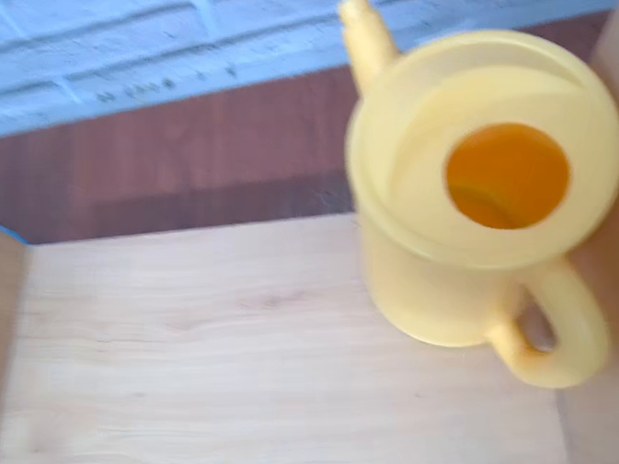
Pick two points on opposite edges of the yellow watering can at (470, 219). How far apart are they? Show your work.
Actual span: about 14.1 cm
Opposite edges: (460, 346), (486, 31)
Span in the image = sqrt((486 - 460)^2 + (346 - 31)^2) = 316 px
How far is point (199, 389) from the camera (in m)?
0.300
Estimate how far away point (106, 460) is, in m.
0.300
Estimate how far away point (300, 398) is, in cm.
28.5
